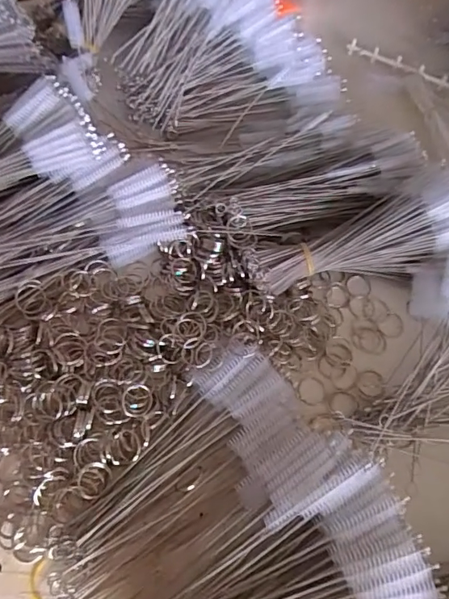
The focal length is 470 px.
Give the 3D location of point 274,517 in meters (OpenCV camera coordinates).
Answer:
(0.034, 0.147, 0.322)

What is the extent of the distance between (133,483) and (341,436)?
6.09 inches

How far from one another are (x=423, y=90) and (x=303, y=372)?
1.261 ft

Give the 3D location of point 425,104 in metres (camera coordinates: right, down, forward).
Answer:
(0.235, -0.229, 0.556)

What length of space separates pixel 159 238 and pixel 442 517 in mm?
319

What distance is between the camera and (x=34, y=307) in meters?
0.413

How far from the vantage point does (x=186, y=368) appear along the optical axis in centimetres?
38.7

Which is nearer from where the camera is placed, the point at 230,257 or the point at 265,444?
the point at 265,444

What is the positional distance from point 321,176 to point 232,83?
6.81 inches

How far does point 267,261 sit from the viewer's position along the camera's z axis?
0.415 meters

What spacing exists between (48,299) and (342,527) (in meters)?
0.295

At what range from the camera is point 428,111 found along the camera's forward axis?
56.4cm

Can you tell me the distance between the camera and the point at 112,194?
42.1cm

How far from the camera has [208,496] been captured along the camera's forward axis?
13.77 inches

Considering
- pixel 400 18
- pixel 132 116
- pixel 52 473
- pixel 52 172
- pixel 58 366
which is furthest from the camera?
pixel 400 18

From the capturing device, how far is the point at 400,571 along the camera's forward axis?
30.2 cm

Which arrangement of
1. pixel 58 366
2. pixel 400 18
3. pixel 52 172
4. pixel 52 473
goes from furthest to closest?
pixel 400 18
pixel 52 172
pixel 58 366
pixel 52 473

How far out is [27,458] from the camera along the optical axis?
1.150ft

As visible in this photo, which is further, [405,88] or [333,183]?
[405,88]

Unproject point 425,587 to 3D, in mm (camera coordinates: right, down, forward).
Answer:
(127, 181, 302)

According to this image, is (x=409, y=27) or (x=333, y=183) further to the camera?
(x=409, y=27)

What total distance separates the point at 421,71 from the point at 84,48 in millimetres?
411

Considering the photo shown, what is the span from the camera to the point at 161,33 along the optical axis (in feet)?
1.718
